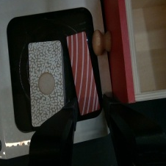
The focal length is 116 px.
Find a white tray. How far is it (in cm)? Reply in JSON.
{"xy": [5, 68], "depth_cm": 15.1}
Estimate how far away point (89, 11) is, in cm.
16.2
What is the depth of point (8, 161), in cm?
15.8
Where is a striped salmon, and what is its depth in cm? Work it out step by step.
Pixel: (84, 72)
Opposite edges: (72, 75), (93, 71)
Size in pixels = sqrt((93 - 72)^2 + (75 - 71)^2) = 21 px
Real size ≈ 2.6 cm
Depth = focal length * real size / size in pixels = 116 * 2.6 / 21 = 14.4 cm
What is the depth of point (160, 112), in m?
0.18
